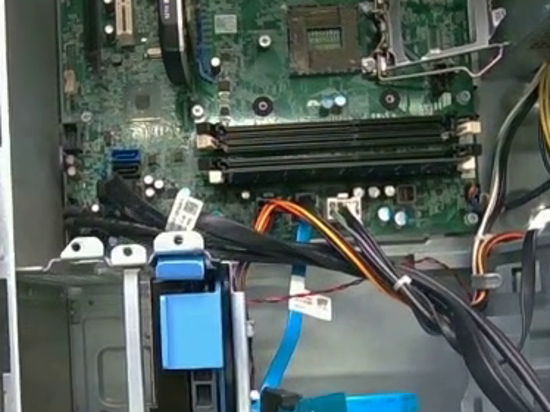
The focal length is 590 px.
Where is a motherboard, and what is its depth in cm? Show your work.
Location: (225, 58)
Opposite edges: (62, 86), (474, 86)
Apparent size = 474 - 62 = 412 px
Real size ≈ 24.5 cm
Distance from the camera = focal length × real size / apparent size = 590 × 24.5 / 412 = 35.1 cm
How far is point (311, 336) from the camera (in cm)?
36.3
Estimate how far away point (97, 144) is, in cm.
35.0
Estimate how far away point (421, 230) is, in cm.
34.4
